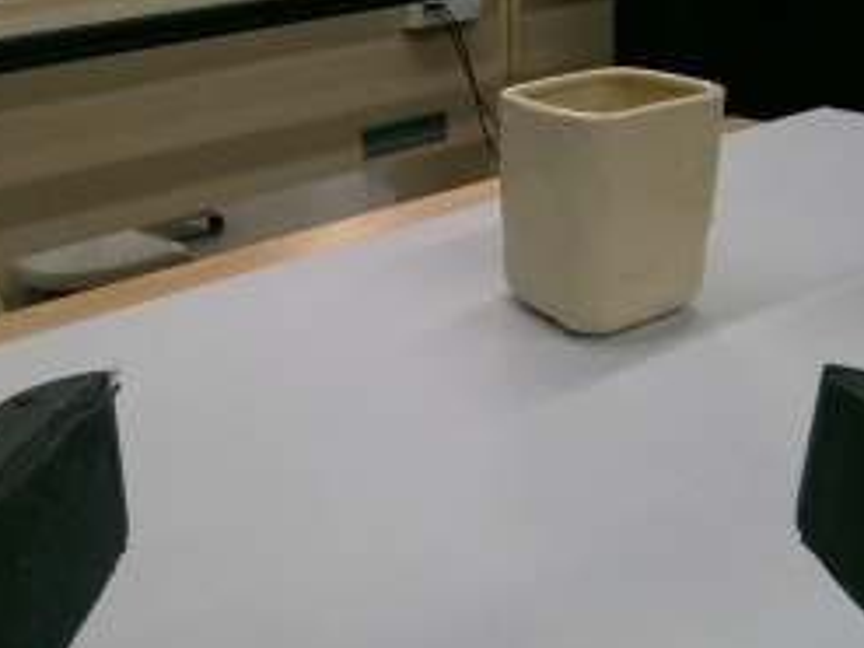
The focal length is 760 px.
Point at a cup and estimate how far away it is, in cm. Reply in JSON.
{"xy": [610, 131], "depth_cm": 31.1}
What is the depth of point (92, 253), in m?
1.903
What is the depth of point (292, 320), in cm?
41.7
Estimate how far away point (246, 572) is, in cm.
25.8
